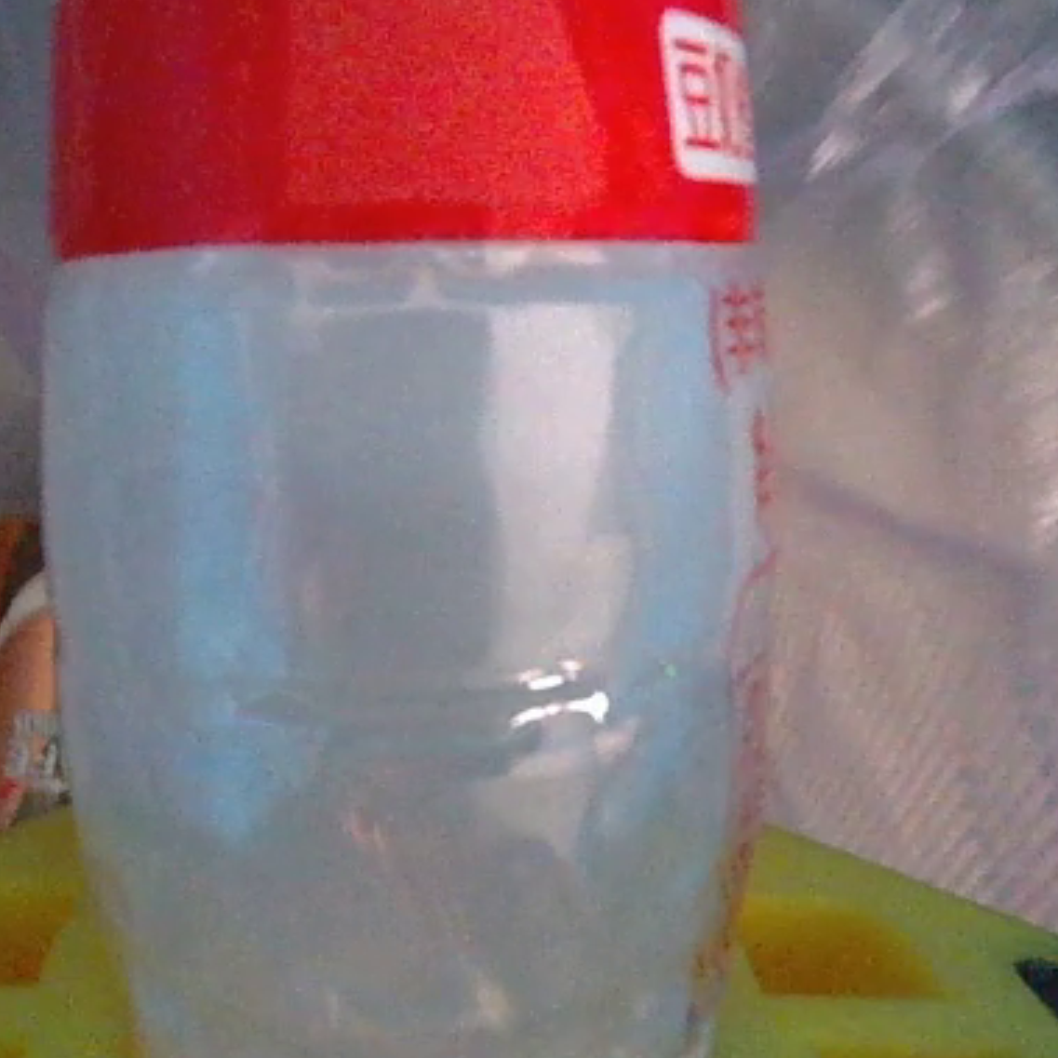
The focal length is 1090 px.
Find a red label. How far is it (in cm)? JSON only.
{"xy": [330, 71], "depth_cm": 5.5}
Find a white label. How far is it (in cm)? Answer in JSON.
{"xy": [704, 51], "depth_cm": 6.4}
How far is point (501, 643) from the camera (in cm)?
5.7
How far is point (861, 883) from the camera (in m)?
0.071
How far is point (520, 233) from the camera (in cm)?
5.6
